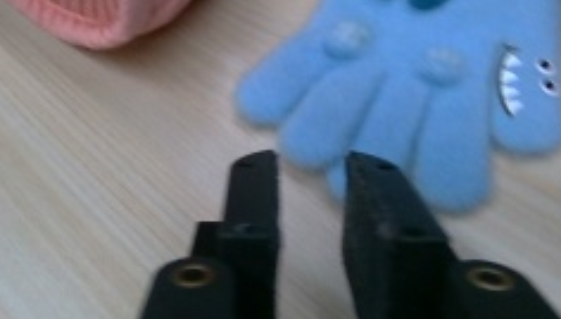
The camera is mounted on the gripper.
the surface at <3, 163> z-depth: 6.1 inches
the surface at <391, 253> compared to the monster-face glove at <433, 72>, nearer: The surface at <391, 253>
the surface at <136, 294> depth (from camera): 5.2 inches
